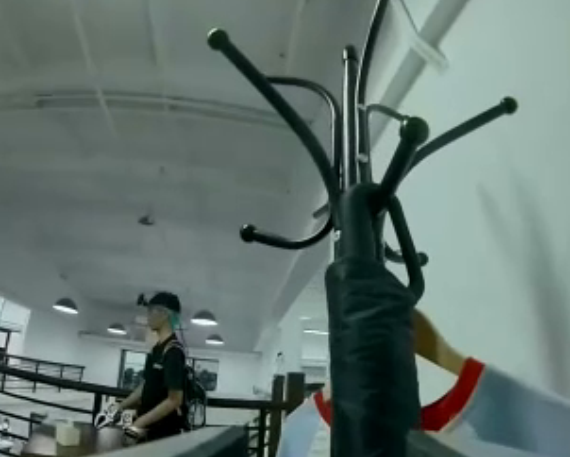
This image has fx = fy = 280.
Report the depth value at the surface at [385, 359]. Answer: 0.16 m
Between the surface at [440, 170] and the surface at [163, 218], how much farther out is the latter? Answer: 3.57 m
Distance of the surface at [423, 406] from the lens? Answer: 0.21 m
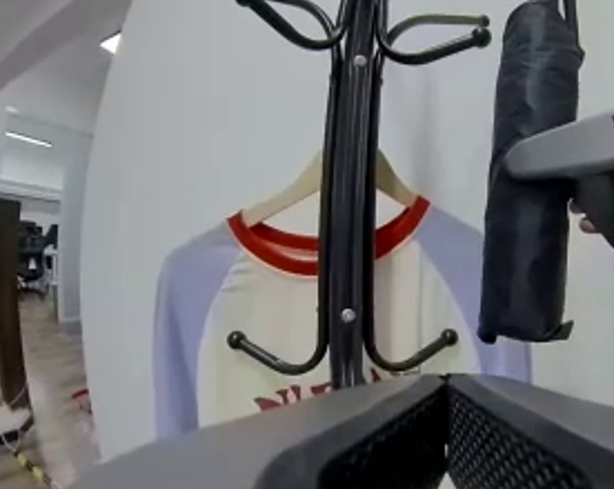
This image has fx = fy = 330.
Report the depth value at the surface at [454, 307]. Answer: 0.38 m
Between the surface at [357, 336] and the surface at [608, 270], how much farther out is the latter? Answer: 0.10 m
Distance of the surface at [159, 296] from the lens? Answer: 0.41 m
